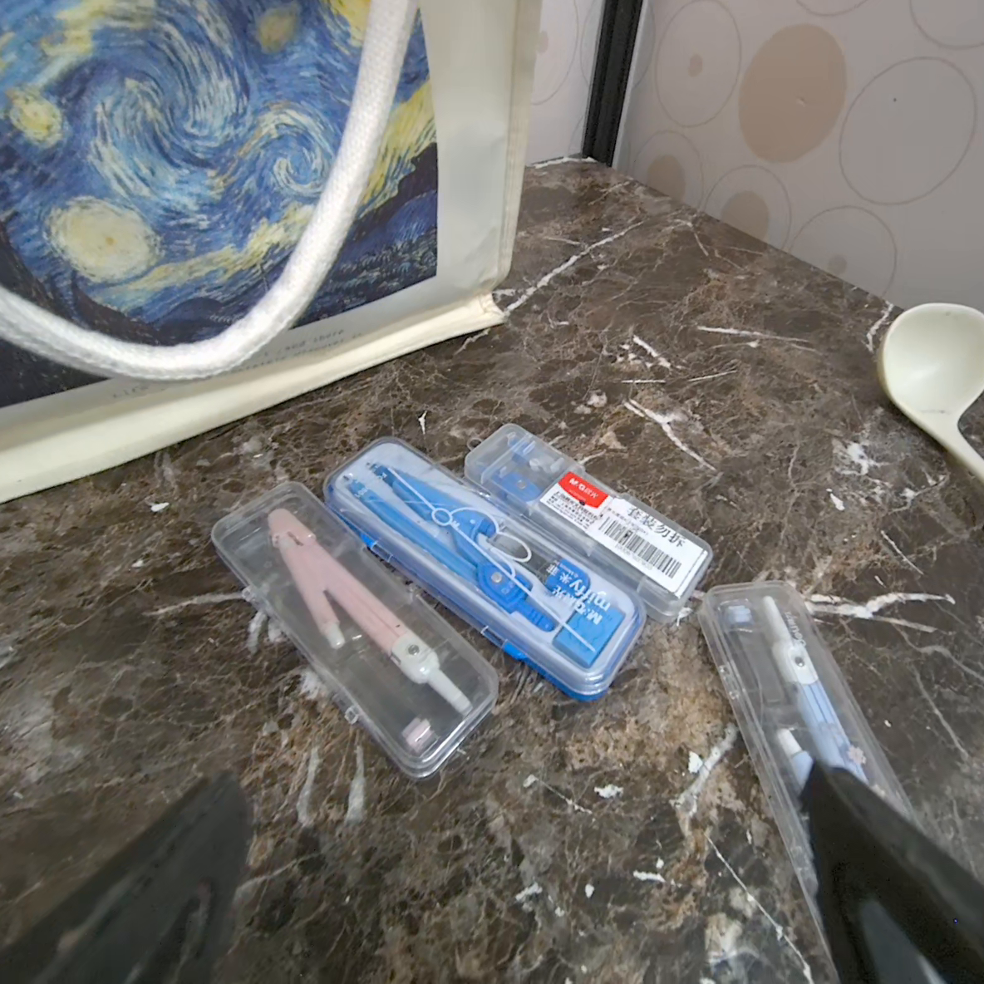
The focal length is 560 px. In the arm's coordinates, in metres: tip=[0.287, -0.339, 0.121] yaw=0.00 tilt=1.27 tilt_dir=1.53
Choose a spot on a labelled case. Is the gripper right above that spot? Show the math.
Labelled case: at (649, 553)
Going straight down, the gripper lands at: (487, 930)
Offset right in the image: about 0.067 m
Offset up in the image: about 0.127 m
Image right, in the arm's axes = (cos(yaw), sin(yaw)) = (cos(0.00), sin(0.00)) = (1.000, 0.000)
Image up, in the arm's axes = (-sin(yaw), cos(yaw)) = (0.000, 1.000)
Move = offset right * image right + offset up * image up = 0.067 * (1.000, 0.000) + 0.127 * (0.000, 1.000) = (0.067, 0.127) m
Target = tip + move = (0.287, -0.339) + (0.067, 0.127) = (0.354, -0.212) m
Distance to move = sqrt(0.067^2 + 0.127^2) = 0.144 m
Lined up (within 0.02 m)? 0.144 >= 0.02, so no
